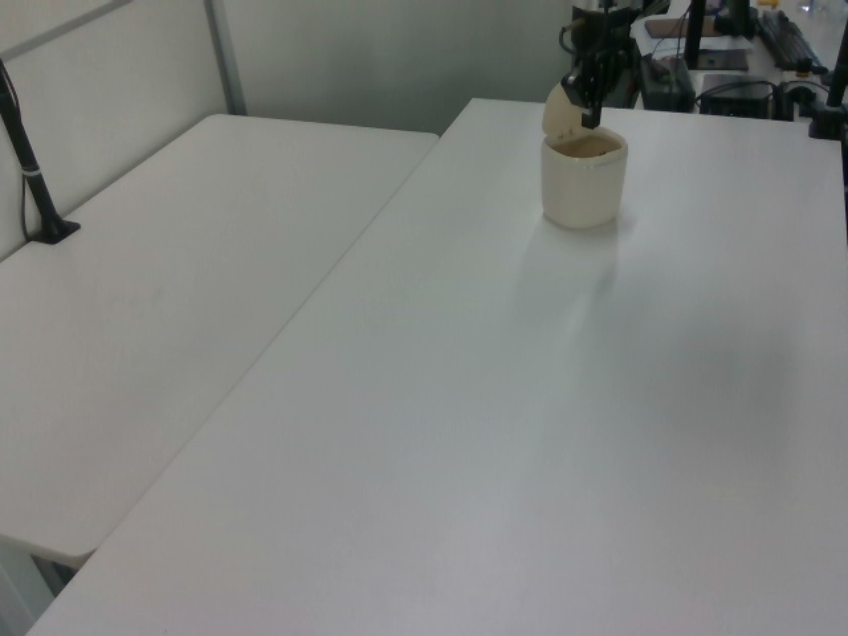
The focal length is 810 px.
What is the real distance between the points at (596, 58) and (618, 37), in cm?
4.2
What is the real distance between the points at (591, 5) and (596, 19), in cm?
2.1
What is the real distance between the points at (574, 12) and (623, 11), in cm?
6.3
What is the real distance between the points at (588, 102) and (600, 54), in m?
0.07
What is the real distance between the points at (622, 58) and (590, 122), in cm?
9.7
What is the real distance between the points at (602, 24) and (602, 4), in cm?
2.9
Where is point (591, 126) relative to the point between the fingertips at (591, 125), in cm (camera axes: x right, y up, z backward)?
-0.2, -0.5, 1.2
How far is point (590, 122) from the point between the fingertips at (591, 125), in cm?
1.9
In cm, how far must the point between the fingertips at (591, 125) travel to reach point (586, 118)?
2.5
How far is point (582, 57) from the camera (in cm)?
108.6
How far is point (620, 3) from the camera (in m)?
1.02
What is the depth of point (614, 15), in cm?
104.6
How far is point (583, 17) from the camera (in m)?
1.06
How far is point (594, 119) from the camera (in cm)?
116.1
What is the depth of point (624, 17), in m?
1.05
